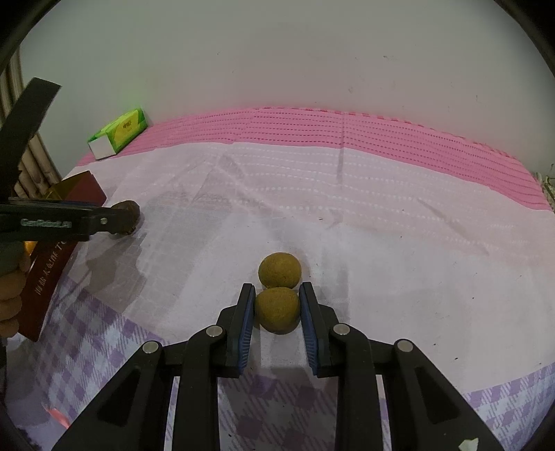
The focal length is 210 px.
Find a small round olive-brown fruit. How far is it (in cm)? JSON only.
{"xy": [280, 268], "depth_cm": 11.9}
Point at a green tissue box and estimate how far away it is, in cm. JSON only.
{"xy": [122, 130], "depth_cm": 34.6}
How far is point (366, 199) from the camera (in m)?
0.175
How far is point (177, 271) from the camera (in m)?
0.146
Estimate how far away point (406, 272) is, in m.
0.127
